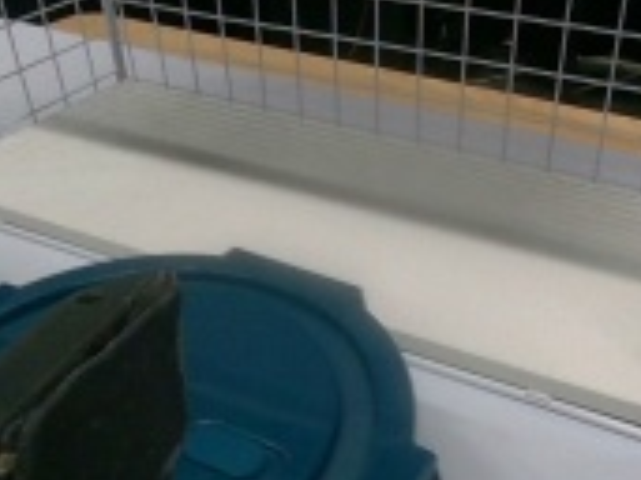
### Let me know the depth of the surface at (95, 193). [mm]
432 mm

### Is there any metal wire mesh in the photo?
Yes, there is wire mesh near the top of the photo.

### For this photo, is the container seen at (256, 391) or the surface at (140, 230) closer to the camera?
the container seen at (256, 391)

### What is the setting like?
It looks like a pale, flat shelf or tabletop with a wire grid along the back.

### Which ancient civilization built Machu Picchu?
The Inca

### Out of the surface at (451, 234) and the surface at (354, 166), which one is the farther away?
the surface at (354, 166)

### Estimate the true distance between the surface at (440, 103) and the container seen at (256, 391). [mm]
357 mm

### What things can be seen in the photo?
A blue round lid, a wire grid, a pale flat panel and a dark gripper

